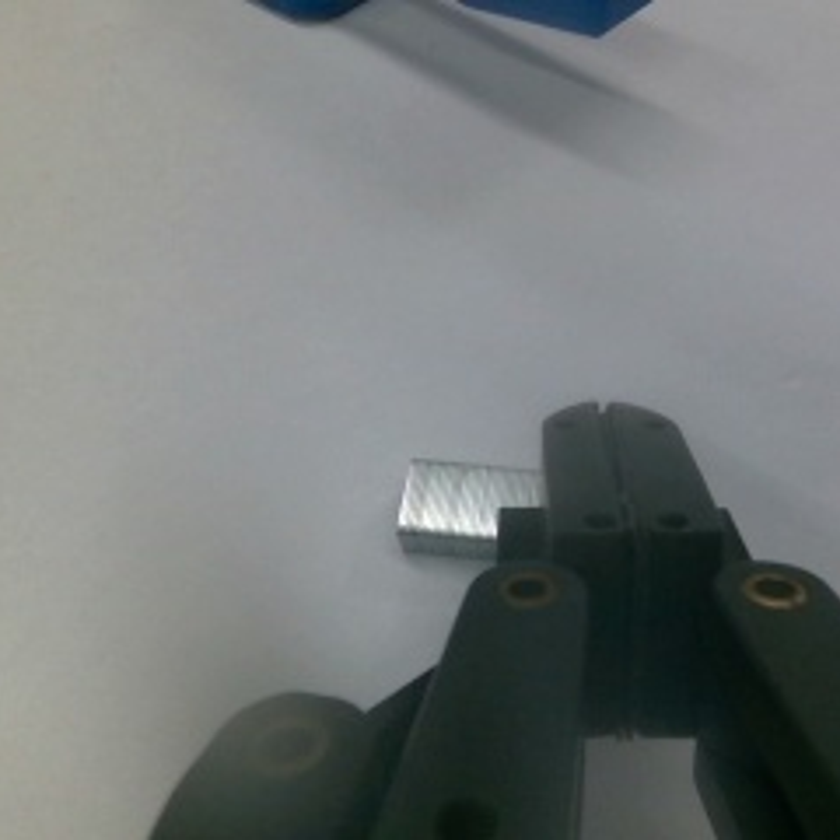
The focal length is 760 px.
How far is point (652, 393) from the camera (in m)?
0.137
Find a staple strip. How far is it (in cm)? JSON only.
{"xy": [467, 509], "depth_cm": 12.2}
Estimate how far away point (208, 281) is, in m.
0.150
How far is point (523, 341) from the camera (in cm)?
14.3
